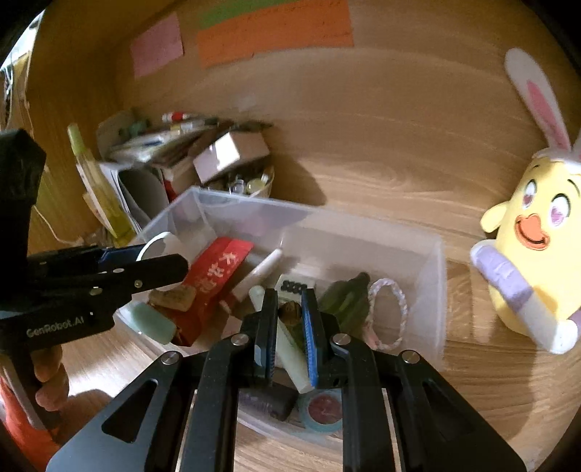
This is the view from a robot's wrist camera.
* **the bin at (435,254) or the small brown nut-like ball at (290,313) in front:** The small brown nut-like ball.
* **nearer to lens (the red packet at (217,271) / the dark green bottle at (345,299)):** The dark green bottle.
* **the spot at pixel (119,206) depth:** 27.6 cm.
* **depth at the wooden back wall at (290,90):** 22.0 cm.
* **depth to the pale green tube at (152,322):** 14.8 cm.
